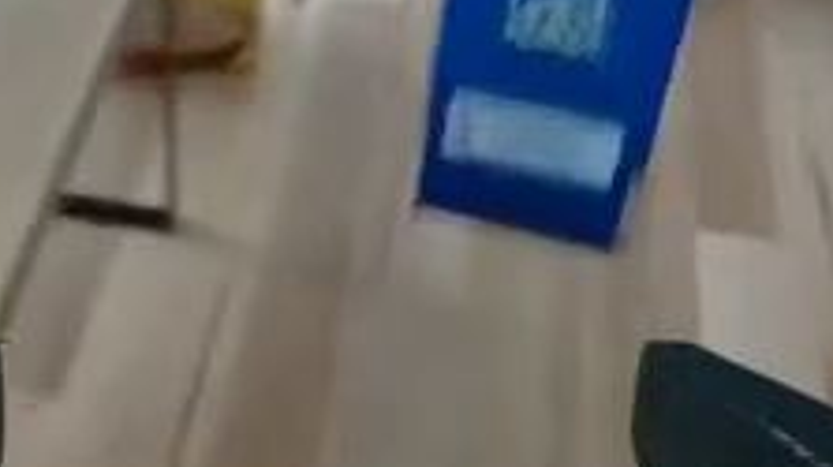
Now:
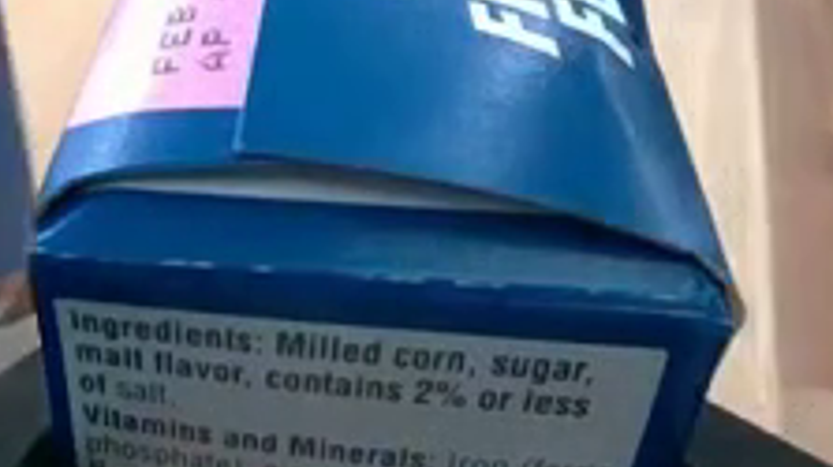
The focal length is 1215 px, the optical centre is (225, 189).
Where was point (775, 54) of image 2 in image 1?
[316, 133]
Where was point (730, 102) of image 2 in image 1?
out of view
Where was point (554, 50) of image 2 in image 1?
out of view
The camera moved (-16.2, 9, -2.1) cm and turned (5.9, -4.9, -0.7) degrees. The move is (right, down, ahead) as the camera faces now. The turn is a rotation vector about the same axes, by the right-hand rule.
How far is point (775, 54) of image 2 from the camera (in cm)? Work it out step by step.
In image 1: (316, 133)
Lens distortion: small
Corrected for the turn = (316, 133) rotated by (-5.9, 4.9, 0.7) degrees = (422, 260)
Disparity in x = 422 − 775 = -353 px
Pixels from centre = 422 − 225 = 197 px
Depth = (focal length × move right − pixels from centre × move ahead) / disparity = (1215 × (-16.2) − 197 × (-2.1)) / (-353) = (-19683 − (-413.7)) / (-353) = -19269.3 / (-353) = 54.6 cm
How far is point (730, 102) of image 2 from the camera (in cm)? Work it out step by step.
In image 1: out of view, so can't triangulate
Depth ≈ 27.9 cm
